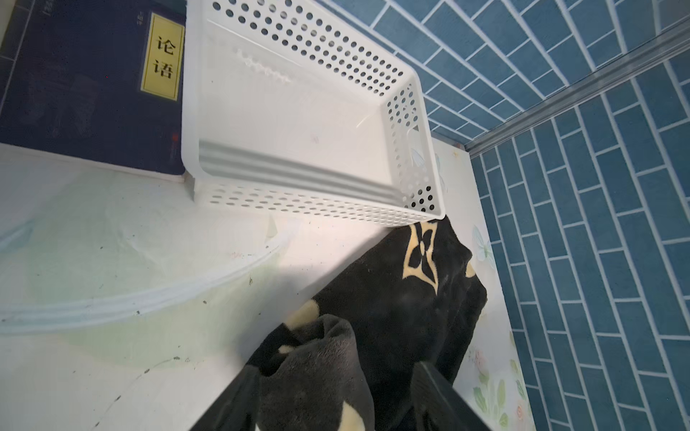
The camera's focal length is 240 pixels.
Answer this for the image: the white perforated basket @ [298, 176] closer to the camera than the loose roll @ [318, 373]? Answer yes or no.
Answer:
no
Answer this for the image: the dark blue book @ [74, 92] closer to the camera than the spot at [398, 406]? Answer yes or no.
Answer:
yes
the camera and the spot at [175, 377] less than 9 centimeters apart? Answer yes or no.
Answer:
no
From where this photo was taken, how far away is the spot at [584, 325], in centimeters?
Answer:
Roughly 51.9 centimeters from the viewpoint.
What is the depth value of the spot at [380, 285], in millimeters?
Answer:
I'd estimate 331 millimeters.
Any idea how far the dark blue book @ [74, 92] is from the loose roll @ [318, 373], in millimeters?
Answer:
Estimated: 307 millimeters.
